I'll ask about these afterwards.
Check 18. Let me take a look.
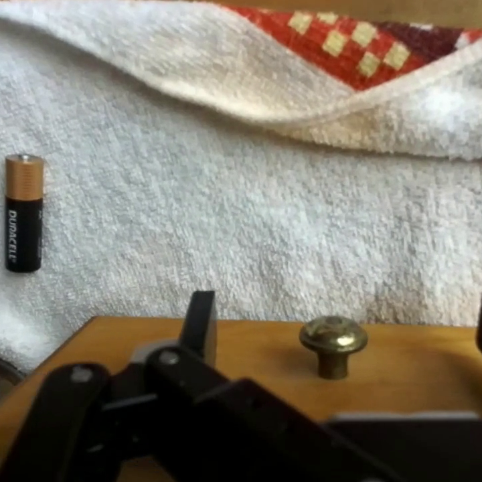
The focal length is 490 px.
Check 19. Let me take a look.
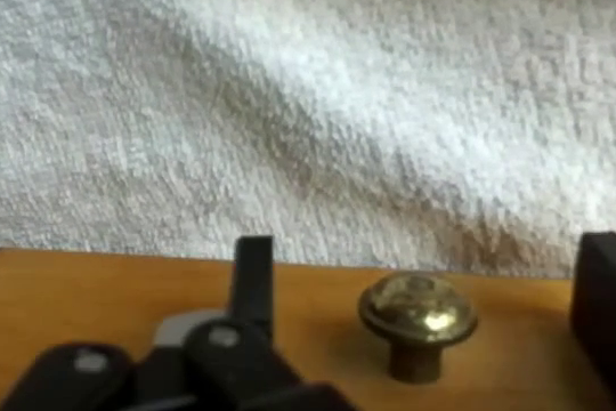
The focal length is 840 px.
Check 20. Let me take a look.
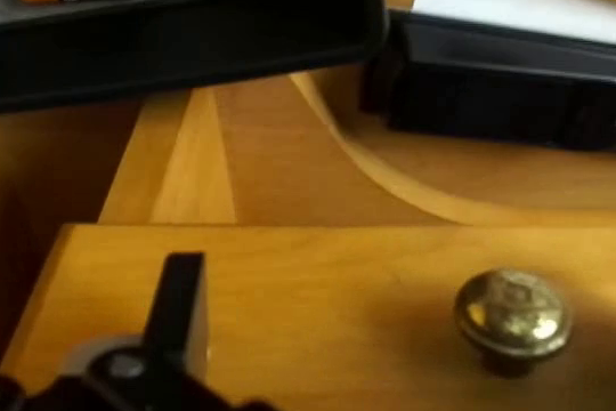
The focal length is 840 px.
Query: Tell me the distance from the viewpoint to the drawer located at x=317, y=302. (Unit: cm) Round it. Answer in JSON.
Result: {"value_cm": 18}
